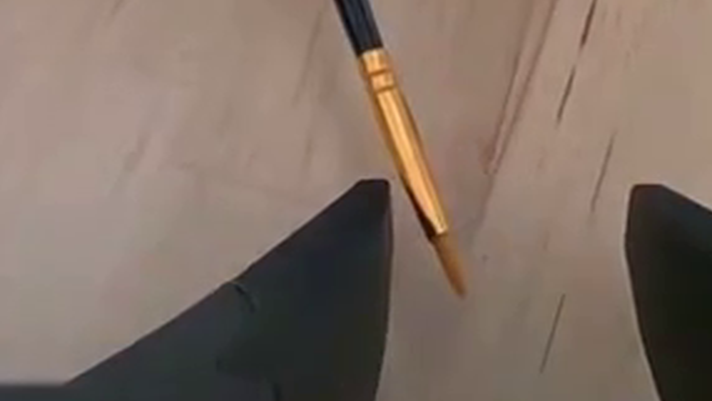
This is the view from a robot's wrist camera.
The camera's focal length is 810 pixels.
> Can you estimate how far the spot at (588,195) is from the spot at (431,232) in inches?
1.1
> Please determine how far apart the spot at (618,217) and the spot at (668,372) are. Use inches.
1.3
> Check: the spot at (474,160) nearer than 6 inches to camera?
yes
> What's the straight distance from the spot at (506,232) over to the spot at (474,160) in inches?
0.5
> Depth estimate for the spot at (588,195), please. Use inches.
4.8
